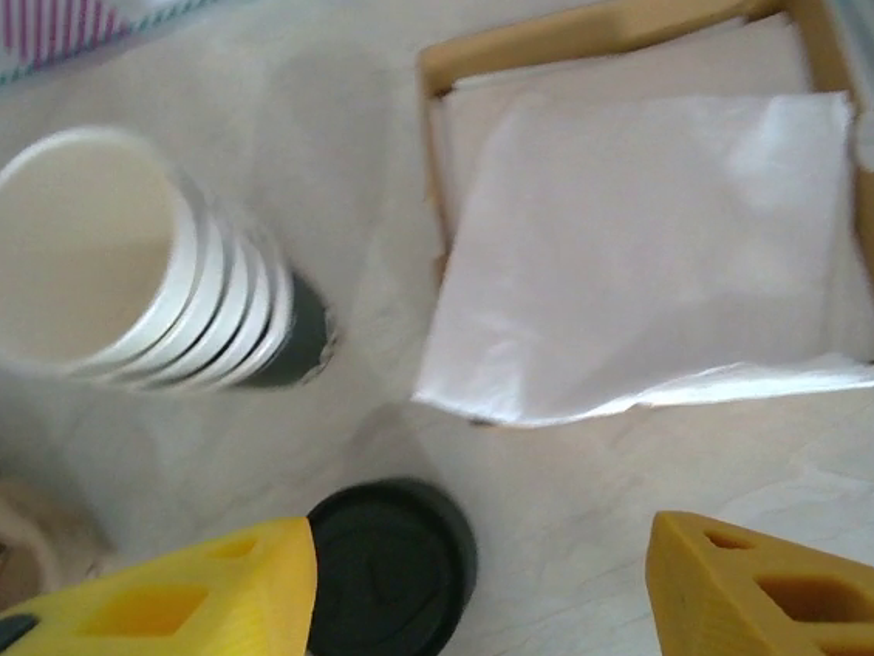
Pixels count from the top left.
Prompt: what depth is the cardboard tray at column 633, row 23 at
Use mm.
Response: 344mm.

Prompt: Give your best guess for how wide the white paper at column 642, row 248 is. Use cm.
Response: 20.5cm.

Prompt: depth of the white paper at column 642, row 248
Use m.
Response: 0.325m.

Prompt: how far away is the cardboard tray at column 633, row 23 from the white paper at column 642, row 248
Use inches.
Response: 5.2in.

